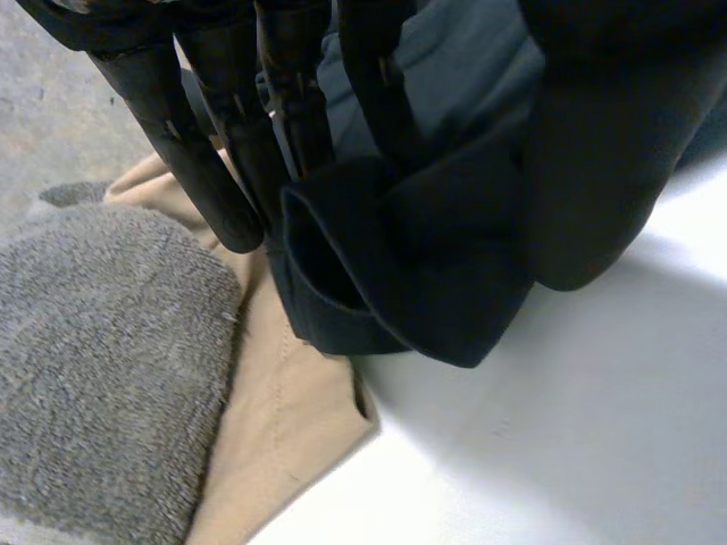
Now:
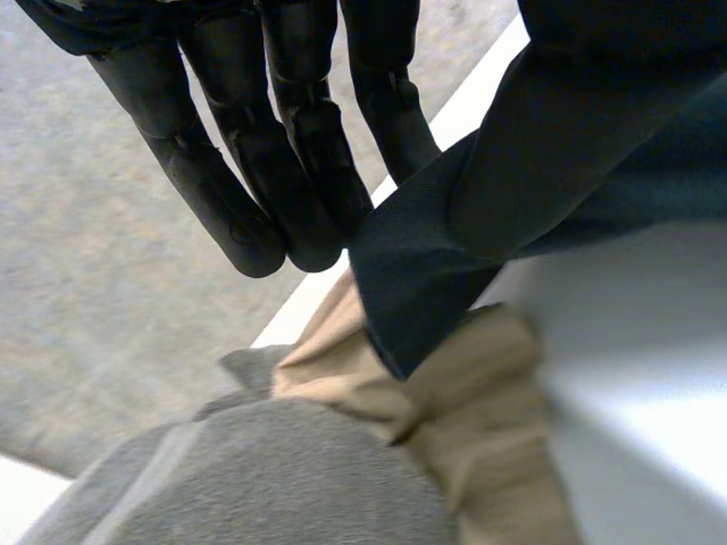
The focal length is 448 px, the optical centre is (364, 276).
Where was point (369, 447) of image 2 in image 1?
[154, 221]
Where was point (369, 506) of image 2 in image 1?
[141, 269]
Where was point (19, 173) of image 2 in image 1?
out of view
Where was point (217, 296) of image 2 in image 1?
[85, 170]
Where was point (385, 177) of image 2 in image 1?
hidden
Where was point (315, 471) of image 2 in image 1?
[94, 247]
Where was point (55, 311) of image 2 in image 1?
out of view
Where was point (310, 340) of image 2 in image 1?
[143, 166]
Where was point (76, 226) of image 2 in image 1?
out of view
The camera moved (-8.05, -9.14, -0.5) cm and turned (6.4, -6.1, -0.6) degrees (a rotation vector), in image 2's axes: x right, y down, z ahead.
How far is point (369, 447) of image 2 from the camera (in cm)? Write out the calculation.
In image 1: (154, 221)
Lens distortion: small
Corrected for the turn = (154, 221) rotated by (-6.4, 6.1, 0.6) degrees = (211, 271)
Parallax in y = 271 − 447 = -176 px
Pixels from centre = 271 − 276 = -5 px
Depth = (focal length × move down − pixels from centre × move ahead) / parallax = (448 × (-9.14) − (-5) × (-0.5)) / (-176) = (-4094.72 − 2.5) / (-176) = -4097.22 / (-176) = 23.3 cm
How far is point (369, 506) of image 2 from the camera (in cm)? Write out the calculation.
In image 1: (141, 269)
Lens distortion: small
Corrected for the turn = (141, 269) rotated by (-6.4, 6.1, 0.6) degrees = (197, 316)
Parallax in y = 316 − 506 = -190 px
Pixels from centre = 316 − 276 = 40 px
Depth = (focal length × move down − pixels from centre × move ahead) / parallax = (448 × (-9.14) − 40 × (-0.5)) / (-190) = (-4094.72 − (-20)) / (-190) = -4074.72 / (-190) = 21.4 cm
